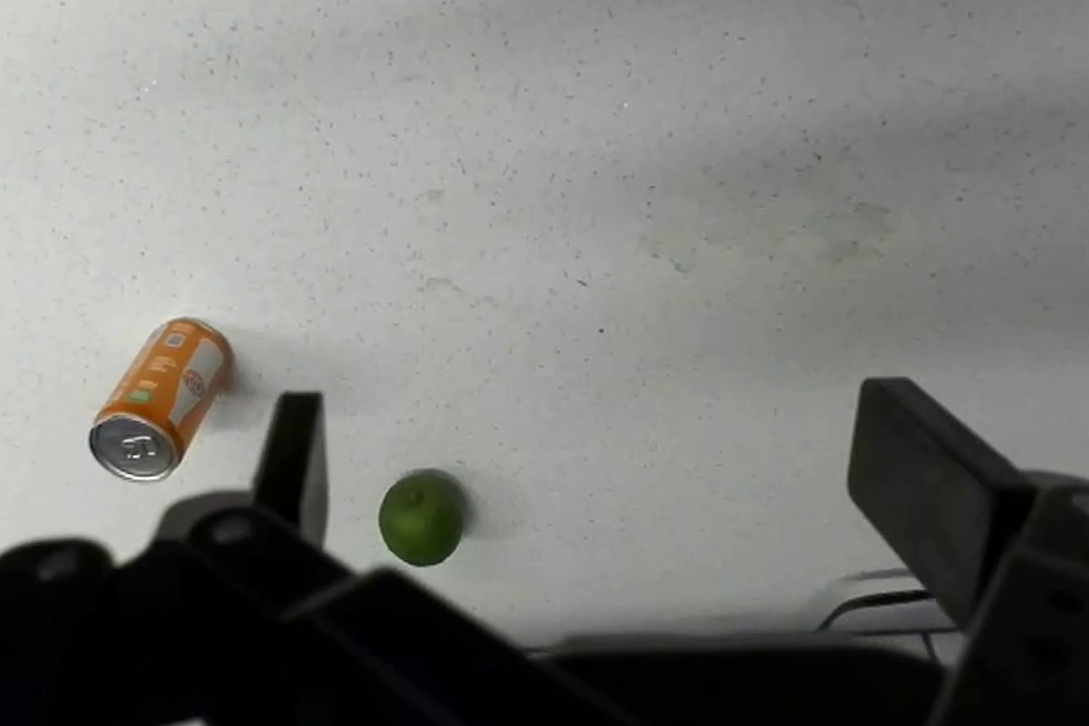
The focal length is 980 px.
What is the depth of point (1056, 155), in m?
0.518
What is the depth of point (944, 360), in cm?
59.1
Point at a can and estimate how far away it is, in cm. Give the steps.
Pixel: (172, 384)
Edges: (114, 473), (211, 328)
Size in the image = √((211 - 114)² + (473 - 328)²) = 174 px
Actual size ≈ 11.3 cm
Depth = focal length × actual size / size in the image = 980 × 11.3 / 174 = 63.6 cm
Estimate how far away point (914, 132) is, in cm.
52.3
